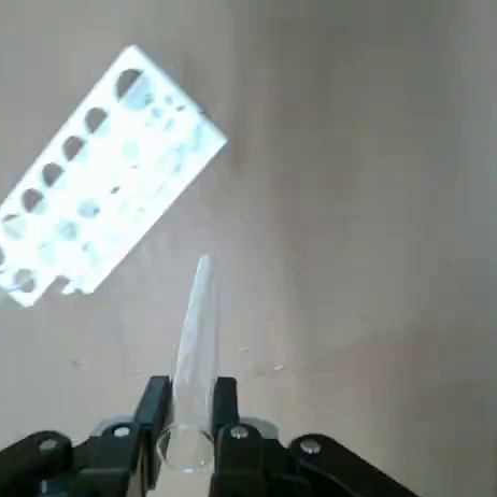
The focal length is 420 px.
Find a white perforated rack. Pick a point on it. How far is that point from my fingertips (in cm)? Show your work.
Where the fingertips would meet: pixel (193, 399), depth ~ 15.6 cm
White perforated rack: pixel (136, 140), depth ~ 32.3 cm
Forward = object depth - fingertip depth = 32.3 - 15.6 = 16.7 cm
Right of the fingertips ~ -5.4 cm
Down from the fingertips ~ -14.7 cm
Straight-line distance = sqrt(forward**2 + right**2 + down**2) = sqrt(16.7**2 + (-5.4)**2 + (-14.7)**2) = 22.9 cm
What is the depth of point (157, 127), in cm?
31.9
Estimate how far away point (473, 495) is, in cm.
52.7
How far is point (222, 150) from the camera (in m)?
0.415
